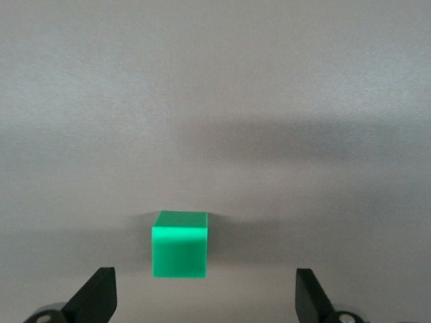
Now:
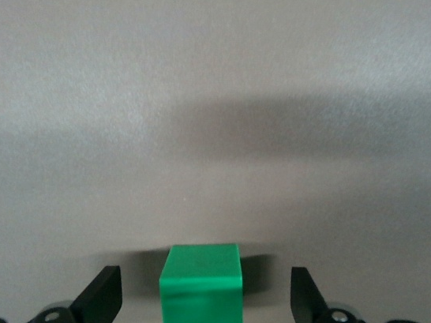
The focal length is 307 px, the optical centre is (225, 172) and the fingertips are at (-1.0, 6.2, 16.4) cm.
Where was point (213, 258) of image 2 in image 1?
[190, 218]
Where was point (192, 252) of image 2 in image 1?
[176, 214]
